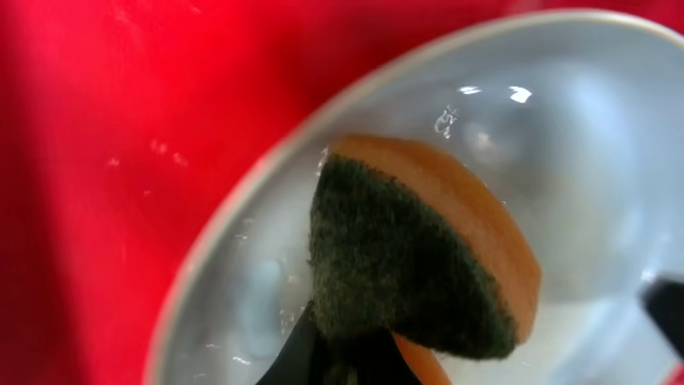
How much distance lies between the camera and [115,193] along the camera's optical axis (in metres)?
0.077

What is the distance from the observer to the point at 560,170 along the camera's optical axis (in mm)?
106

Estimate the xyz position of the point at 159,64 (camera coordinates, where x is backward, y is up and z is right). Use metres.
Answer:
(-0.071, 0.027, -0.038)

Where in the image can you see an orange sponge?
[486,241]

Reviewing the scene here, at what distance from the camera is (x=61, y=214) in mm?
76

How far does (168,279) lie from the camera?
8.6cm

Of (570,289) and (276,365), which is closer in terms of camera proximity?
(276,365)

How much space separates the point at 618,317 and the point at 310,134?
146 millimetres

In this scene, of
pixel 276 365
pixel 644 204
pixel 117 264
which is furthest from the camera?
pixel 644 204

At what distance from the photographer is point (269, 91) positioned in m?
0.078

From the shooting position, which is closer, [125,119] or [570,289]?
[125,119]

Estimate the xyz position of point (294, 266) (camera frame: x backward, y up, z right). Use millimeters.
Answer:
(-92, -19, -13)

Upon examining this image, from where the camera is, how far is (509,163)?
10.0cm

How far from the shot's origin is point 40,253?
0.254ft

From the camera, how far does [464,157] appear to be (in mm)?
97

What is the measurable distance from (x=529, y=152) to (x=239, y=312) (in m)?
0.093

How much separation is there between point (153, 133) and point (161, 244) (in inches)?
1.05

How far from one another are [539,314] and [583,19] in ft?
0.331
